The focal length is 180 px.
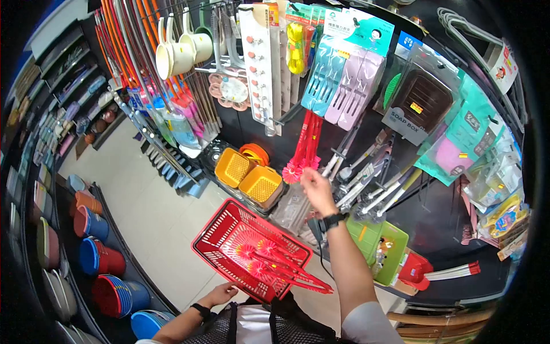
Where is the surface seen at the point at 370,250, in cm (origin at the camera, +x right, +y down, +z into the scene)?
(68.7, 56.9, 91.6)

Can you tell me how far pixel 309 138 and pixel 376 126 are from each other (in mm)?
327

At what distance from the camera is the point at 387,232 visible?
3.764 feet

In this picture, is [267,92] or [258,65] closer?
[258,65]

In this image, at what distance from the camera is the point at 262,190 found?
1.201m

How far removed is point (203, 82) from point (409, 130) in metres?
1.009

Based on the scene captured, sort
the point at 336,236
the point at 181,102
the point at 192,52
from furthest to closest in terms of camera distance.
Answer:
the point at 181,102
the point at 192,52
the point at 336,236

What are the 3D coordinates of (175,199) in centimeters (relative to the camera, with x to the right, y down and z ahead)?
(-98.3, 37.9, 169.4)

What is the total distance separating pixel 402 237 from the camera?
968 mm

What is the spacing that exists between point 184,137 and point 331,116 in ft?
4.168

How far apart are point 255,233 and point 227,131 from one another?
0.921 metres

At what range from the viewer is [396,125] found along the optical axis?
0.857 ft

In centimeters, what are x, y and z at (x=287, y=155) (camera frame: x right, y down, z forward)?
(15.3, -6.8, 133.2)

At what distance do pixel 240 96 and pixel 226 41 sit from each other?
441mm

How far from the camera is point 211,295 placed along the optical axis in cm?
42.6

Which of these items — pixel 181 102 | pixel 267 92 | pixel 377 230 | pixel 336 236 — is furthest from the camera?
pixel 181 102

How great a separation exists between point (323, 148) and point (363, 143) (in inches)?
10.48

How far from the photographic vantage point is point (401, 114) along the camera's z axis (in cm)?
23.5

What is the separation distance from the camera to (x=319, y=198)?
44.9 cm

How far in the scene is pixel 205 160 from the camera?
4.668 ft

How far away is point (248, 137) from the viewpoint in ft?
4.617

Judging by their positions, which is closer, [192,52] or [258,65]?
[258,65]
